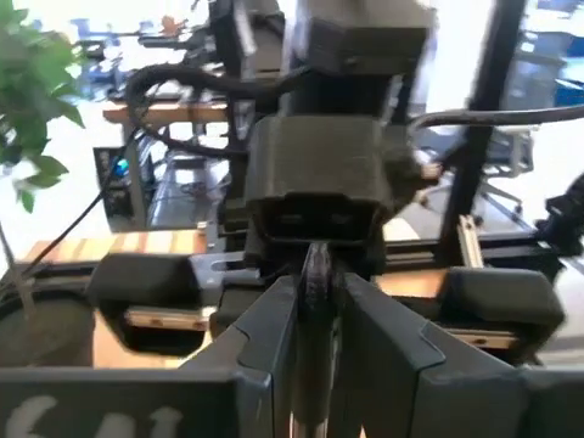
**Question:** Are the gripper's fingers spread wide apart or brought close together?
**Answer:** The fingers are brought close together.

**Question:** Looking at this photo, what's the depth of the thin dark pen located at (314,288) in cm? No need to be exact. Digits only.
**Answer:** 11

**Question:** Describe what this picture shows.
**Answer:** A gripper's dark fingers hold a thin, dark, pen-like object in front of black robotic equipment, with a leafy plant to the left and a bright, blurry workspace behind.

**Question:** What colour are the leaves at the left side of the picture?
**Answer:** Green

